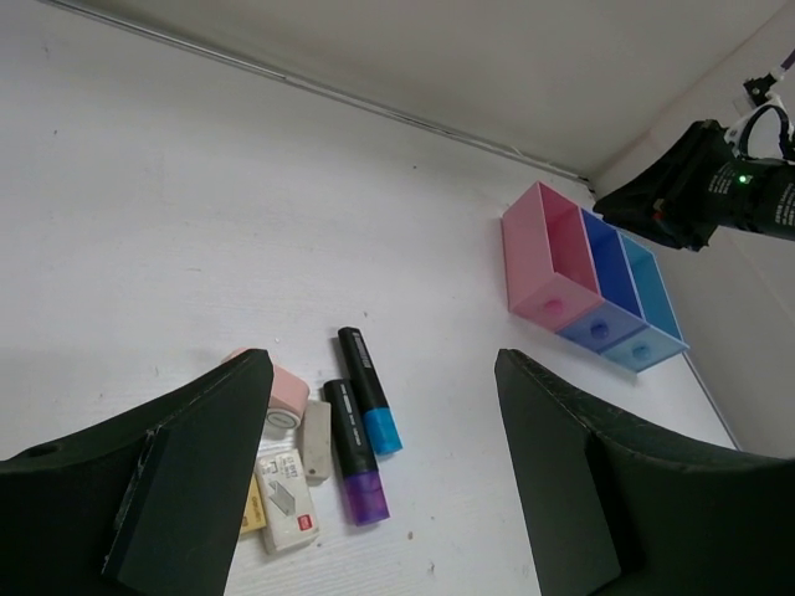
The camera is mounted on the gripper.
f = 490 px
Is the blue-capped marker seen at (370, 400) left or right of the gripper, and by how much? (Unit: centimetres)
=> 1.7 cm to the left.
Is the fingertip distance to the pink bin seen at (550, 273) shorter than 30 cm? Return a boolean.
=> False
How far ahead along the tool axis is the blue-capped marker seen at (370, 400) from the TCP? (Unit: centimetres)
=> It's 9.4 cm.
